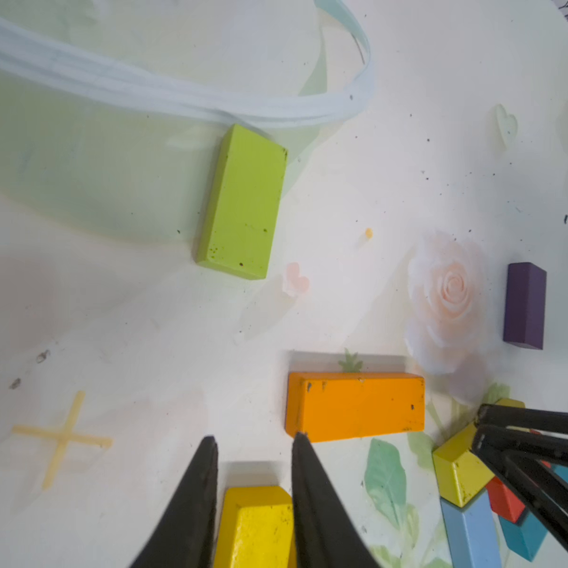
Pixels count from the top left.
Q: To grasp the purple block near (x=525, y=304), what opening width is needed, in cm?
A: Around 3.1 cm
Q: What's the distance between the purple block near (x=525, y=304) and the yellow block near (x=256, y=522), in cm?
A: Around 24.6 cm
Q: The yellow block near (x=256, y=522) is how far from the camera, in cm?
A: Around 13.6 cm
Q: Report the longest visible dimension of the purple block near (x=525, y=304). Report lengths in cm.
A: Around 6.3 cm
